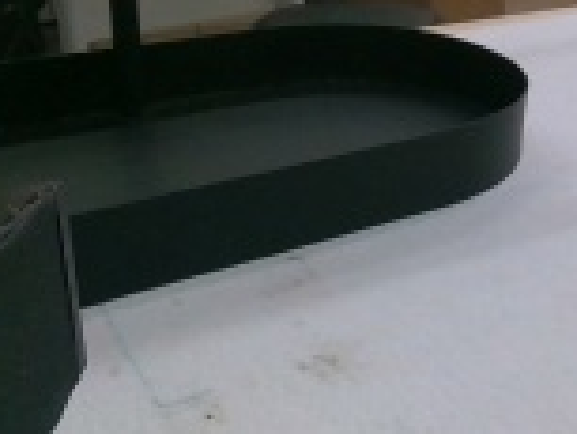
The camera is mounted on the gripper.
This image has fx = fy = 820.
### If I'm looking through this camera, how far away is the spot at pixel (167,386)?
The distance between the lens and the spot at pixel (167,386) is 0.213 metres.

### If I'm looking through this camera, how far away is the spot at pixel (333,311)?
The distance between the lens and the spot at pixel (333,311) is 0.240 metres.

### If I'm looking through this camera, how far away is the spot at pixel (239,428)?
The distance between the lens and the spot at pixel (239,428) is 0.198 metres.

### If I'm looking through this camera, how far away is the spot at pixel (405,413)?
The distance between the lens and the spot at pixel (405,413) is 0.199 metres.

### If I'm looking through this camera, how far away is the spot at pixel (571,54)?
The distance between the lens and the spot at pixel (571,54) is 0.464 metres.

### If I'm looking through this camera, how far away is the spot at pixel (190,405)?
The distance between the lens and the spot at pixel (190,405) is 0.207 metres.

